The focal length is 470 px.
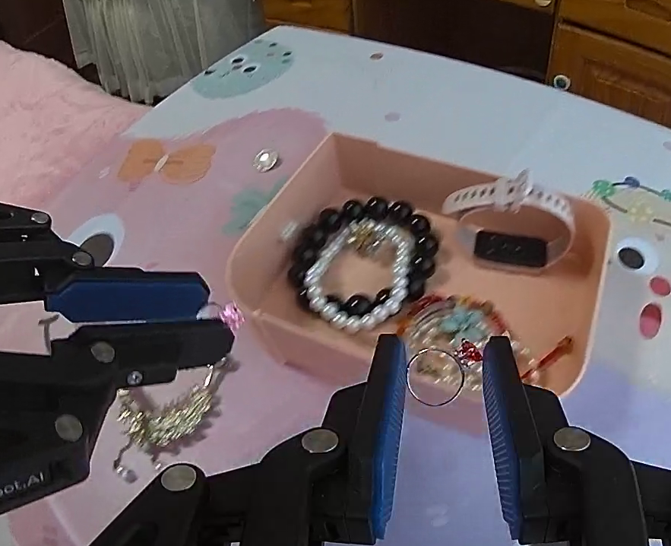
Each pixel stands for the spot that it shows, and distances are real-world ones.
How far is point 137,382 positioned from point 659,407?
9.18 inches

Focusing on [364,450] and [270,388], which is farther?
[270,388]

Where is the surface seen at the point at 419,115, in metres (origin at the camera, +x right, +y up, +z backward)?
(0.066, 0.129, -0.364)

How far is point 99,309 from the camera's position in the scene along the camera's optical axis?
145mm

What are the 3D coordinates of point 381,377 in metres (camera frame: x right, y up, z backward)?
(0.010, -0.024, -0.105)

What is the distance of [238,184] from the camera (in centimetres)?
34.6

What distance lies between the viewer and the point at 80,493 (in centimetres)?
21.9

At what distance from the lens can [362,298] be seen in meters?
0.249

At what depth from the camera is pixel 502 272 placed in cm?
25.6

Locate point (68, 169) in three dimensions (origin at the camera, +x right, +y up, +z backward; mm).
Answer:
(-436, 150, -644)

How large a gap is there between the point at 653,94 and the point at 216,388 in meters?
0.849

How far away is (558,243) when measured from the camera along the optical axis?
24.3cm

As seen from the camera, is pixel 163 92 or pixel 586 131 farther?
pixel 163 92

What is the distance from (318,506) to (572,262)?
23.1 centimetres

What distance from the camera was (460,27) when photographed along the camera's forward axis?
3.597 feet

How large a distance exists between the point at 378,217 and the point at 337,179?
0.133 ft

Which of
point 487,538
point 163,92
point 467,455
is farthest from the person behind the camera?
point 163,92

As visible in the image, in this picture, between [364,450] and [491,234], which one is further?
[491,234]

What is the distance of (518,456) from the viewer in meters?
0.072

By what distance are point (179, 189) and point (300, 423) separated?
0.216 meters

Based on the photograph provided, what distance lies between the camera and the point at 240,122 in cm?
39.8

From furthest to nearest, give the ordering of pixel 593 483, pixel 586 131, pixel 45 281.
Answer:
pixel 586 131 > pixel 45 281 > pixel 593 483

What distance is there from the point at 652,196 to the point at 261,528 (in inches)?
12.88
